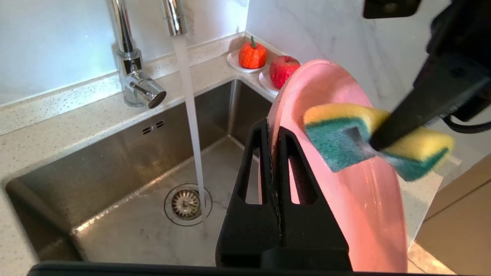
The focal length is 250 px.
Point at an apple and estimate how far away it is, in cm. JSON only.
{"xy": [285, 64], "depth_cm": 59.0}
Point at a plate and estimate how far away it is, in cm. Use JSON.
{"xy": [232, 58], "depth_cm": 69.7}
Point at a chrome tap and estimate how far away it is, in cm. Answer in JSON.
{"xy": [144, 92], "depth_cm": 44.5}
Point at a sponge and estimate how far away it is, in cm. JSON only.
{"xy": [341, 124], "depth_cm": 16.0}
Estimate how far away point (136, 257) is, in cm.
56.4
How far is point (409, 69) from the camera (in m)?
0.48
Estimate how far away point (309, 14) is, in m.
0.57
